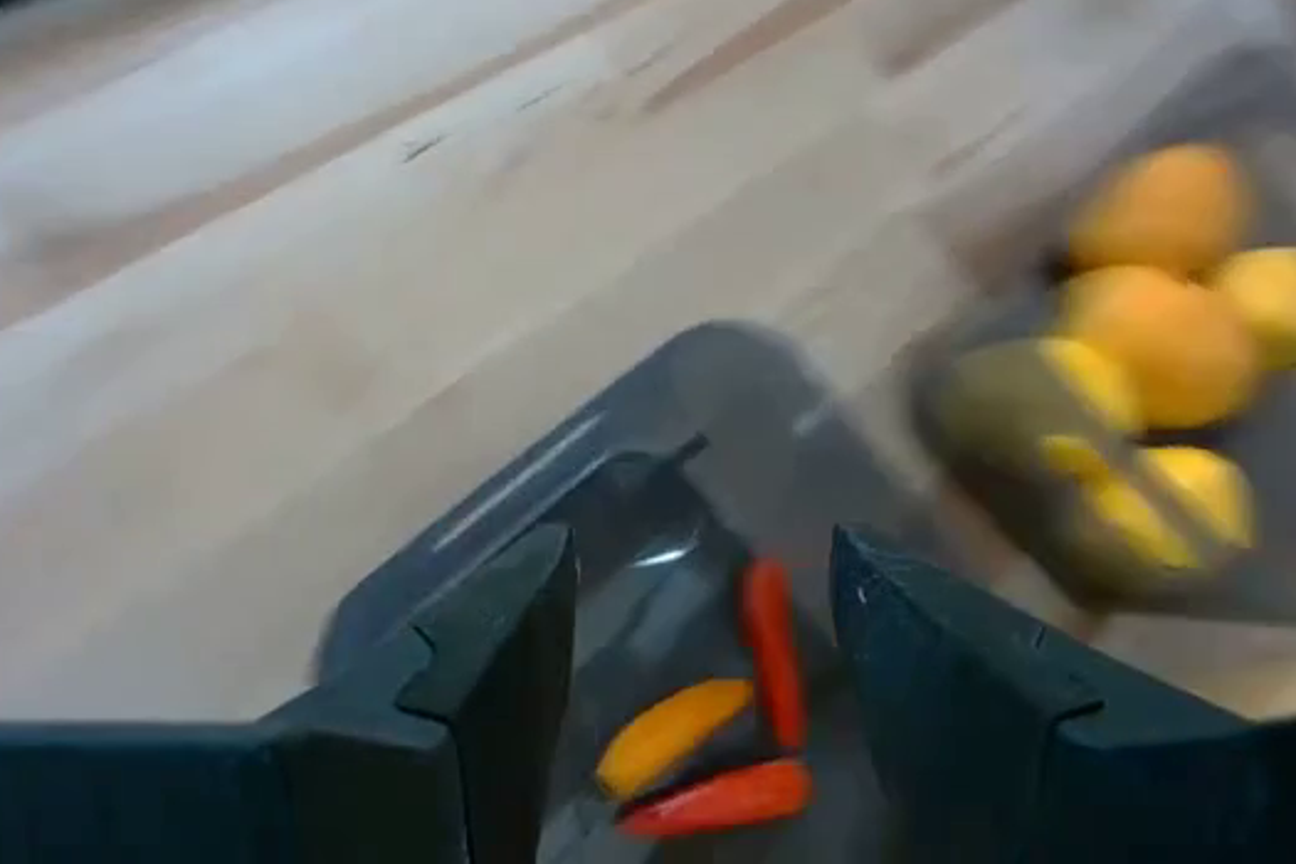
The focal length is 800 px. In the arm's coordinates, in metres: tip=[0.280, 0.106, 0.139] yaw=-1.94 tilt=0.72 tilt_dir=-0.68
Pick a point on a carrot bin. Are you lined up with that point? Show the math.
Carrot bin: at (768, 608)
Where the gripper would land if lowered vertically: (547, 642)
Error right in the picture ≈ 0.071 m
Error up in the picture ≈ 0.011 m
Picture right, in the arm's axes = (cos(yaw), sin(yaw)) = (cos(-1.94), sin(-1.94)) = (-0.361, -0.933)
Picture up, in the arm's axes = (-sin(yaw), cos(yaw)) = (0.933, -0.361)
Move = error right × picture right + error up × picture up = 0.071 × (-0.361, -0.933) + 0.011 × (0.933, -0.361) = (-0.015, -0.070) m
Target = tip + move = (0.280, 0.106) + (-0.015, -0.070) = (0.265, 0.036) m
Distance to move = √((-0.015)² + (-0.070)²) = 0.072 m
Lined up (within 0.02 m)? 0.072 ≥ 0.02, so no
